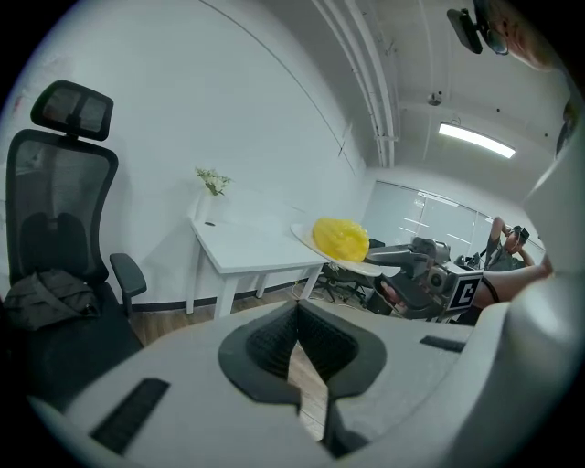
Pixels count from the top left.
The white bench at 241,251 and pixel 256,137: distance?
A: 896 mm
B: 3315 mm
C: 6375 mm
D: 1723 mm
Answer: A: 896 mm
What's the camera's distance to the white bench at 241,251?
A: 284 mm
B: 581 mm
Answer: B: 581 mm
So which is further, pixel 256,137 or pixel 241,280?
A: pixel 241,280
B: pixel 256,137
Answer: A: pixel 241,280
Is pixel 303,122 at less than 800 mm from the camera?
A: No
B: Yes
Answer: A: No
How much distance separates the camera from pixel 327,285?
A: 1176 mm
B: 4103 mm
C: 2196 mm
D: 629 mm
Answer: C: 2196 mm
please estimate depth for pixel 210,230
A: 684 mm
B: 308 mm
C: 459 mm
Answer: A: 684 mm
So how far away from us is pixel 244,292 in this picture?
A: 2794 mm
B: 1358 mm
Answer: B: 1358 mm
